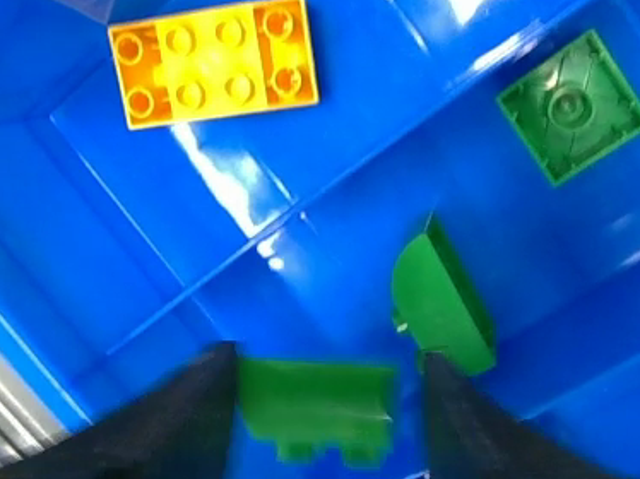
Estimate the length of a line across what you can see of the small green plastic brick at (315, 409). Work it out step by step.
Real span ≈ 2.3 cm
Endpoints: (313, 458), (318, 361)
Span in the image = √((318 − 313)² + (458 − 361)²) = 97 px
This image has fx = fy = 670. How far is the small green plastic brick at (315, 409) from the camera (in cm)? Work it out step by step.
Depth = focal length × real span / span in the image = 670 × 2.3 / 97 = 15.9 cm
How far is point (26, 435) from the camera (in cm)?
31.4
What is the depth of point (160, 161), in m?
0.24
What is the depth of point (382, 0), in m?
0.21
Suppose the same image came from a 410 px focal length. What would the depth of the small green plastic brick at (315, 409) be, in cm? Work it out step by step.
Depth = focal length × real span / span in the image = 410 × 2.3 / 97 = 9.7 cm
